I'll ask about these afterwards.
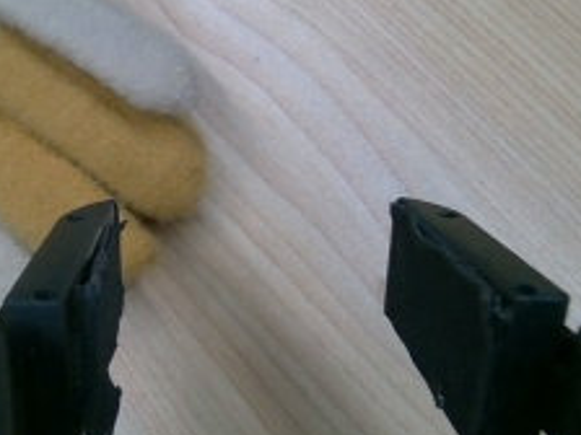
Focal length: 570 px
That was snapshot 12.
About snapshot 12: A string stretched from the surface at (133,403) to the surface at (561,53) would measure 16.3 centimetres.
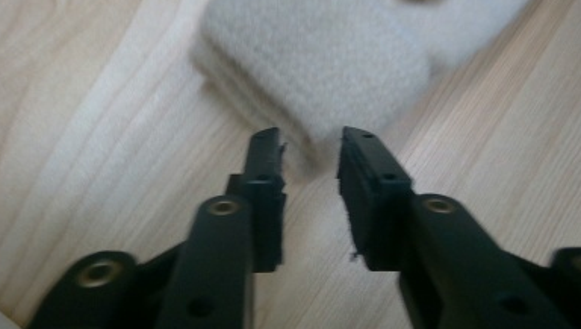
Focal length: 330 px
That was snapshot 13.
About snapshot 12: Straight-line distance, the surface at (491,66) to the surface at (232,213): 9.2 centimetres.
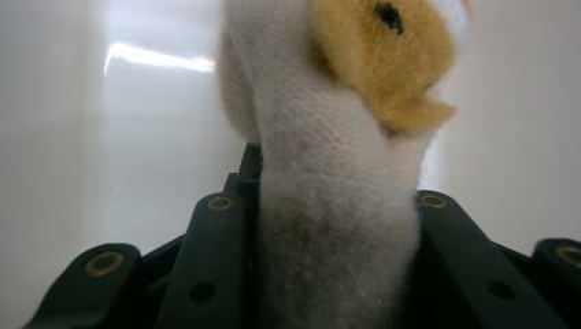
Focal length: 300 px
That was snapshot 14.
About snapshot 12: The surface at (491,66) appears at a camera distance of 18.2 centimetres.
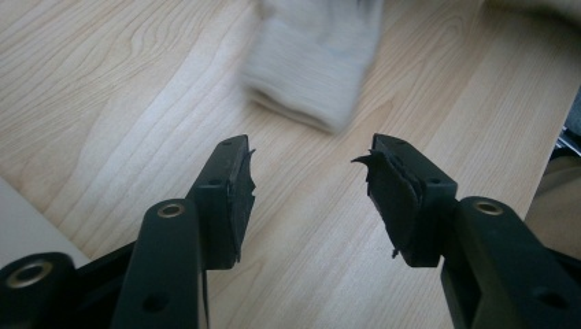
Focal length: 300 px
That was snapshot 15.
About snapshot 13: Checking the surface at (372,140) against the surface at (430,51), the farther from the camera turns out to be the surface at (430,51).
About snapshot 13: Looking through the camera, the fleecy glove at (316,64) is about 12.5 centimetres away.
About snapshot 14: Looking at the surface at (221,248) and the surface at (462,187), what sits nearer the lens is the surface at (221,248).
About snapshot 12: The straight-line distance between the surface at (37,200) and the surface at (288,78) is 8.2 centimetres.
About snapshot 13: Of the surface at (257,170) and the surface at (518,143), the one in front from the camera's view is the surface at (257,170).
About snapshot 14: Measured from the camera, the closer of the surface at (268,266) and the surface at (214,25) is the surface at (268,266).
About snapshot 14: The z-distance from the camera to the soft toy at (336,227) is 6.5 centimetres.
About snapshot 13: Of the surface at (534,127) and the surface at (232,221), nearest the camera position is the surface at (232,221).
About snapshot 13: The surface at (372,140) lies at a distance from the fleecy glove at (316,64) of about 4.3 centimetres.
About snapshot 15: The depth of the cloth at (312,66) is 20.4 centimetres.
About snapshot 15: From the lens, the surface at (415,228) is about 8.0 centimetres away.
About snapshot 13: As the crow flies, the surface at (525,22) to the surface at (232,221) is 18.7 centimetres.
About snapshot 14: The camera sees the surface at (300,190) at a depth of 6.8 centimetres.
